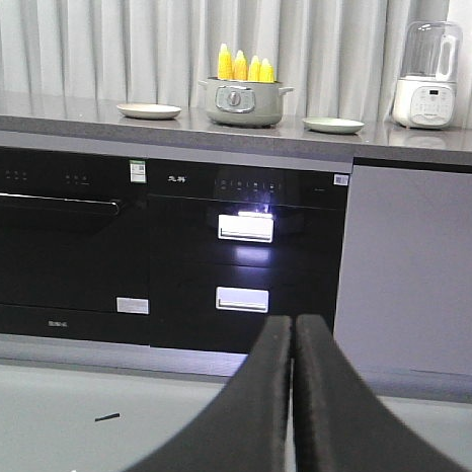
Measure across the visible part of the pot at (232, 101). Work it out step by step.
Real size ≈ 24.5 cm
Edge pixels: (205, 99), (282, 105)
Size in the image = √((282 - 205)² + (105 - 99)²) = 77 px
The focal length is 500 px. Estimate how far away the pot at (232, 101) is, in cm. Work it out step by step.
Distance = focal length · real size / size in the image = 500 · 24.5 / 77 = 159.1 cm
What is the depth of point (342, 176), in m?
1.416
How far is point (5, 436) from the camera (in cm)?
139.1
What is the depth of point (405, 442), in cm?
7.2
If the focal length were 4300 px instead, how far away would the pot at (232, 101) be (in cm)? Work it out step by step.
Distance = focal length · real size / size in the image = 4300 · 24.5 / 77 = 1368.2 cm
